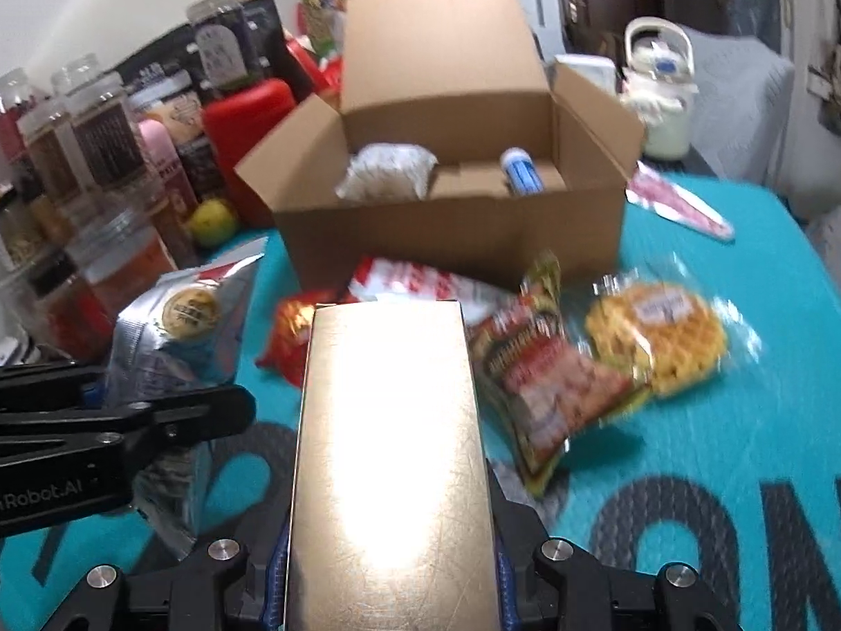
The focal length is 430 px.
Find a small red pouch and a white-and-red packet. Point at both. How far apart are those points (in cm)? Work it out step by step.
Small red pouch: at (290, 333), depth ≈ 26.6 cm
White-and-red packet: at (428, 284), depth ≈ 25.4 cm
Offset across the image ≈ 9.1 cm
Depth offset = 26.6 - 25.4 = 1.2 cm
Distance = sqrt(offset across the image^2 + depth offset^2) = sqrt(9.1^2 + 1.2^2) = 9.2 cm
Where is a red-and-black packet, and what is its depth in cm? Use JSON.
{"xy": [546, 381], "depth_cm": 18.2}
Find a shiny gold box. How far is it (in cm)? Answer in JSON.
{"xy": [390, 471], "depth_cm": 9.2}
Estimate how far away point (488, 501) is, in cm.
8.6
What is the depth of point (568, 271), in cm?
26.7
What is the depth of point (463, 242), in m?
0.258
